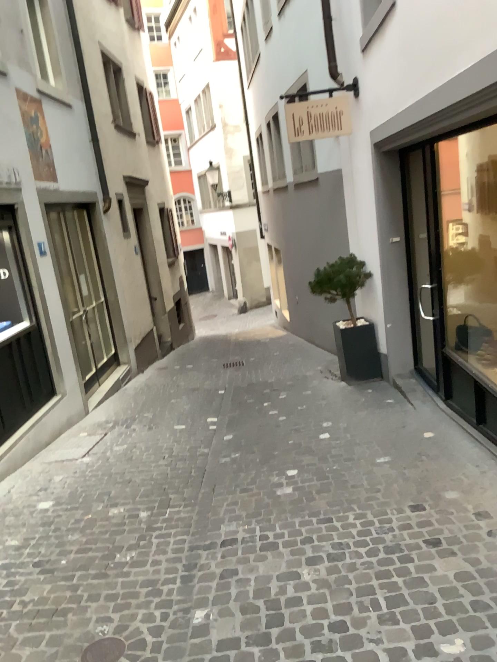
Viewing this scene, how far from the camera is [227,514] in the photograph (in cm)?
348

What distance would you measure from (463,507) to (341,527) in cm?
69

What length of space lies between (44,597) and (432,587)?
188cm

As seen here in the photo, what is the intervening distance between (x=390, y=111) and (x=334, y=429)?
8.92ft

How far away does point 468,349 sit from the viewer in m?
4.62

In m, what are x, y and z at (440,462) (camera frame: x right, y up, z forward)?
(1.29, -0.91, 3.76)

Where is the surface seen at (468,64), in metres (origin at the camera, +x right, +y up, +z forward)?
(1.12, 1.35, 2.83)

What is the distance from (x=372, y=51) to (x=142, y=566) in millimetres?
4468

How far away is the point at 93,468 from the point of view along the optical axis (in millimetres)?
4688

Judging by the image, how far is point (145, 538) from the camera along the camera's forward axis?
10.9ft

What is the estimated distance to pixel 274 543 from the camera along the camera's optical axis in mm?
3033

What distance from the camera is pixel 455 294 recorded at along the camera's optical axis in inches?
190

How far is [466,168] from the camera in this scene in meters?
4.58

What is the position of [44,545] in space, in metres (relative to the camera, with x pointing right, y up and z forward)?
(-1.25, -1.32, 3.36)

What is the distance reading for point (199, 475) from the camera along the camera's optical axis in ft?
13.9

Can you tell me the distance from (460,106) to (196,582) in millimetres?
3048

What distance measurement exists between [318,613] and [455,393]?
2.79 meters

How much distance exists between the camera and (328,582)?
260 cm
